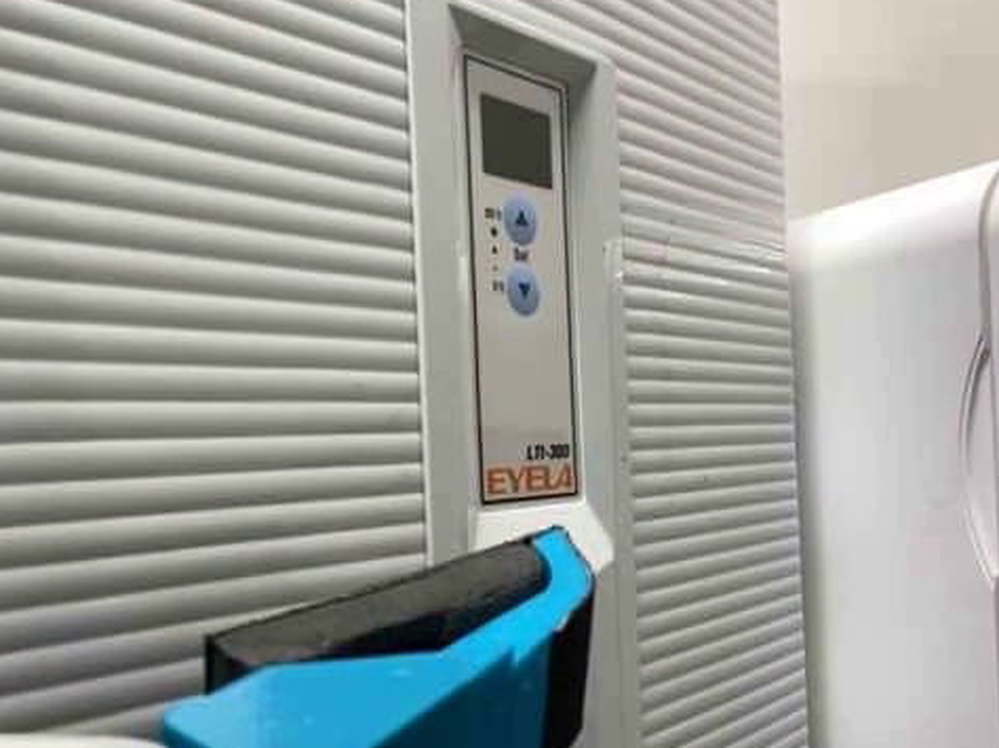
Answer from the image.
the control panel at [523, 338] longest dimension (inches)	4.4
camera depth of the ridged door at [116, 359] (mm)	173
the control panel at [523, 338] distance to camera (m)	0.248
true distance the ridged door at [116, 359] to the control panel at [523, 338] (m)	0.111
